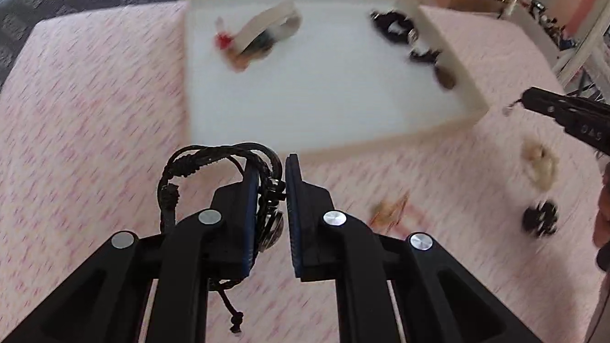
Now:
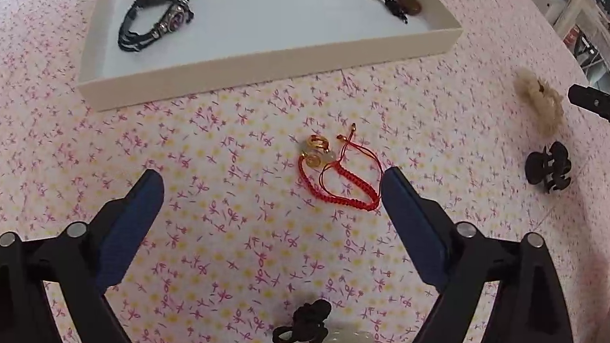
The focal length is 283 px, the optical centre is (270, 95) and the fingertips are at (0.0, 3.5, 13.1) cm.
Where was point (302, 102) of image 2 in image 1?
[372, 175]
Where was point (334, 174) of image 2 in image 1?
[394, 231]
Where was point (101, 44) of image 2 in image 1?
[193, 110]
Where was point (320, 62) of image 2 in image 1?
[385, 144]
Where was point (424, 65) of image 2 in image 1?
[456, 137]
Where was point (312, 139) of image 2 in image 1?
[380, 205]
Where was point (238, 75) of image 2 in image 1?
[328, 156]
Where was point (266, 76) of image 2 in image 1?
[346, 155]
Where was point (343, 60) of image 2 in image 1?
[402, 142]
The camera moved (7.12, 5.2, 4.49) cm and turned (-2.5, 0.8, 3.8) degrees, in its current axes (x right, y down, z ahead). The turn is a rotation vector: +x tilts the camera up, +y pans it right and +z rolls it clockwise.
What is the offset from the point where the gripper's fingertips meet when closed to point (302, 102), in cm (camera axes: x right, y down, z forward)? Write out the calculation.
In image 1: (372, 175)
Lens distortion: too large to triangulate
Depth by eye ≈ 20.0 cm
Right of the camera = (x - centre x) · depth / focal length = (302 - 270) · 20.0 / 283 = 2.3 cm
Down from the camera = (y - centre y) · depth / focal length = (102 - 95) · 20.0 / 283 = 0.5 cm
From the fingertips = (right, down, depth) - fingertips = (2.3, 0.5, 20.0) - (0.0, 3.5, 13.1) = (2.3, -3.0, 6.9) cm
Between the fingers? no
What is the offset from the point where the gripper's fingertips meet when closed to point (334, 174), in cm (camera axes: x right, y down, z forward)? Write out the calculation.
In image 1: (394, 231)
Lens distortion: too large to triangulate
Depth by eye ≈ 17.0 cm
Right of the camera ≈ 4.0 cm
Down from the camera ≈ 5.0 cm
From the fingertips = (right, down, depth) - fingertips = (4.0, 5.0, 17.0) - (0.0, 3.5, 13.1) = (4.0, 1.5, 3.9) cm
Between the fingers? no
